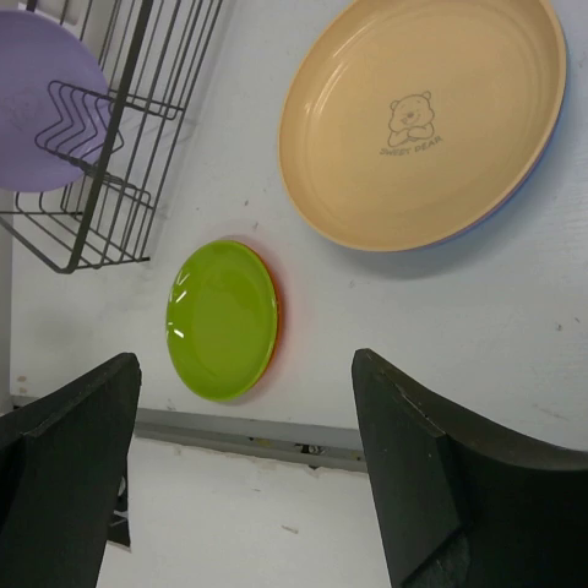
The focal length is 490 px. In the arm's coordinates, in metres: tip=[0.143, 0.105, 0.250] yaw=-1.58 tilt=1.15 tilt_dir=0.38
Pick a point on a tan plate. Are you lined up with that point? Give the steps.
Tan plate: pixel (419, 124)
Where the gripper would land if lowered straight down: (481, 358)
Offset right in the picture: about -0.022 m
Offset up in the picture: about 0.164 m
Picture right, in the arm's axes = (cos(yaw), sin(yaw)) = (cos(-1.58), sin(-1.58)) = (-0.009, -1.000)
Picture up, in the arm's axes = (-sin(yaw), cos(yaw)) = (1.000, -0.009)
Move = offset right * picture right + offset up * picture up = -0.022 * (-0.009, -1.000) + 0.164 * (1.000, -0.009) = (0.164, 0.021) m
Goal = tip + move = (0.143, 0.105) + (0.164, 0.021) = (0.307, 0.126) m
Length of the move = sqrt(0.164^2 + 0.021^2) = 0.165 m
Lined up (within 0.02 m)? 0.165 >= 0.02, so no
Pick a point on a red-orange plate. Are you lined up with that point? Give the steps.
Red-orange plate: pixel (272, 324)
Where the gripper would land if lowered straight down: (481, 358)
Offset right in the picture: about -0.164 m
Offset up in the picture: about 0.032 m
Picture right, in the arm's axes = (cos(yaw), sin(yaw)) = (cos(-1.58), sin(-1.58)) = (-0.009, -1.000)
Picture up, in the arm's axes = (-sin(yaw), cos(yaw)) = (1.000, -0.009)
Move = offset right * picture right + offset up * picture up = -0.164 * (-0.009, -1.000) + 0.032 * (1.000, -0.009) = (0.033, 0.164) m
Goal = tip + move = (0.143, 0.105) + (0.033, 0.164) = (0.176, 0.269) m
Length of the move = sqrt(0.033^2 + 0.164^2) = 0.167 m
Lined up (within 0.02 m)? 0.167 >= 0.02, so no
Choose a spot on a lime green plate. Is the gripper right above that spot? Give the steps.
Lime green plate: pixel (223, 319)
Where the gripper would land if lowered straight down: (481, 358)
Offset right in the picture: about -0.232 m
Offset up in the picture: about 0.042 m
Picture right, in the arm's axes = (cos(yaw), sin(yaw)) = (cos(-1.58), sin(-1.58)) = (-0.009, -1.000)
Picture up, in the arm's axes = (-sin(yaw), cos(yaw)) = (1.000, -0.009)
Move = offset right * picture right + offset up * picture up = -0.232 * (-0.009, -1.000) + 0.042 * (1.000, -0.009) = (0.044, 0.232) m
Goal = tip + move = (0.143, 0.105) + (0.044, 0.232) = (0.187, 0.337) m
Length of the move = sqrt(0.044^2 + 0.232^2) = 0.236 m
Lined up (within 0.02 m)? 0.236 >= 0.02, so no
